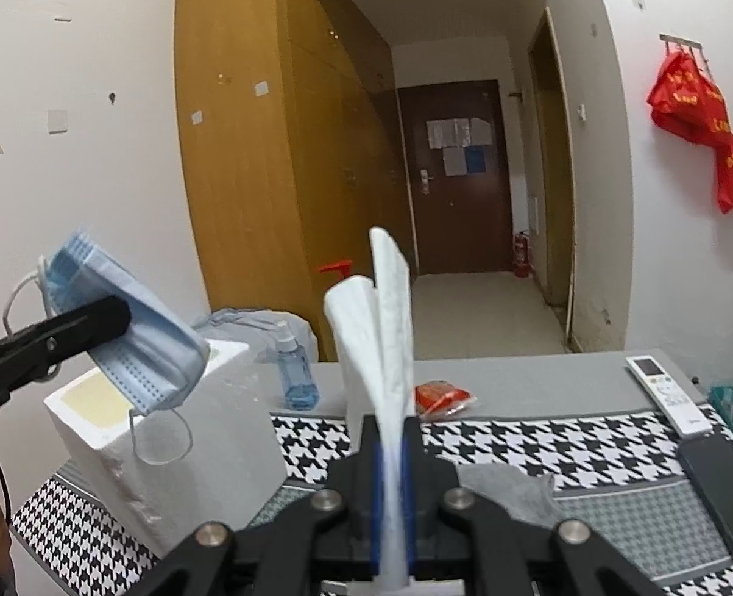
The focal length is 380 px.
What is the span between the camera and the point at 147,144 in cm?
134.2

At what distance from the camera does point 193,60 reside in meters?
1.381

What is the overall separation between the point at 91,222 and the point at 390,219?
2.314 meters

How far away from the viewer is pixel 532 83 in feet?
7.596

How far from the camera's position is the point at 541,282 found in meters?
2.955

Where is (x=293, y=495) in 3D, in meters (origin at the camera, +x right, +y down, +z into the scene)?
(-0.078, 0.203, 0.344)

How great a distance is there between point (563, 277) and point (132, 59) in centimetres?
303.5

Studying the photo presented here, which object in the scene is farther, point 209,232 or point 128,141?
point 209,232

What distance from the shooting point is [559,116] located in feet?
7.117

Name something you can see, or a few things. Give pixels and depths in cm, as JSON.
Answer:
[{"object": "small spray bottle", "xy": [292, 373], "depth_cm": 49.7}, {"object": "folded white tissue", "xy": [384, 330], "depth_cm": 12.8}, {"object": "grey cloth", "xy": [512, 486], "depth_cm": 29.6}, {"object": "red packet", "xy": [442, 398], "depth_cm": 43.5}, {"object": "houndstooth table mat", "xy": [635, 531], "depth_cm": 21.0}, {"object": "remote", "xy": [667, 394], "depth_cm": 34.2}]

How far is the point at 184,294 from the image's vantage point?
1594 mm

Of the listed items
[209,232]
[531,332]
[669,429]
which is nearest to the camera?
[669,429]

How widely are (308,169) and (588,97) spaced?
4.277 feet

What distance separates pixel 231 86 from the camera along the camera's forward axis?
1386 millimetres

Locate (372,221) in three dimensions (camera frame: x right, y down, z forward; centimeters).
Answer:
(3.8, -52.3, 250.9)

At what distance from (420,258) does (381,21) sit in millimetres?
2516

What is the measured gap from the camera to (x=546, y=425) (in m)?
0.381

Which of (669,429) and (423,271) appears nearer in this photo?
(669,429)
